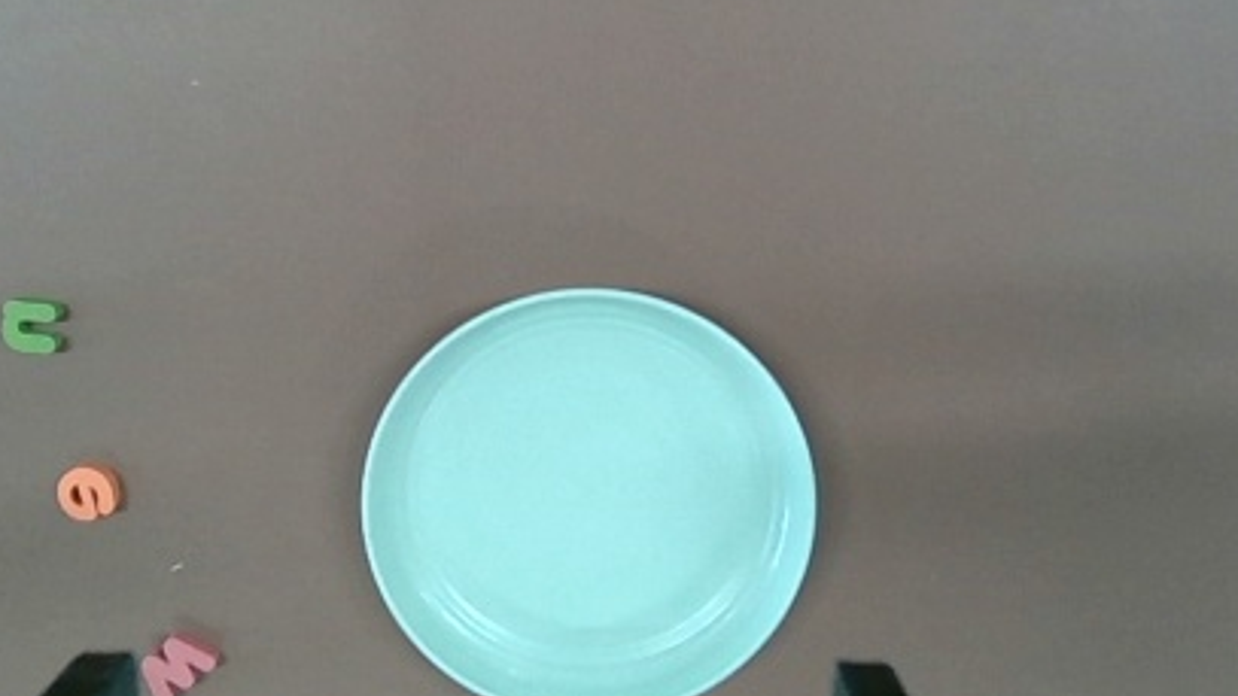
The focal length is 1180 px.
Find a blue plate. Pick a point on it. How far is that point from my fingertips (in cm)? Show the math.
Where the fingertips would meet: at (495, 688), depth: about 16.4 cm
Blue plate: at (588, 481), depth: about 53.5 cm
Forward = object depth - fingertip depth = 53.5 - 16.4 = 37.1 cm
Right of the fingertips: about 1.8 cm
Down from the fingertips: about 4.1 cm
Distance = sqrt(forward^2 + right^2 + down^2) = sqrt(37.1^2 + 1.8^2 + 4.1^2) = 37.4 cm
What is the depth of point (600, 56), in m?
0.509
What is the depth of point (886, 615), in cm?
54.6
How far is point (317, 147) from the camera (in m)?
0.517
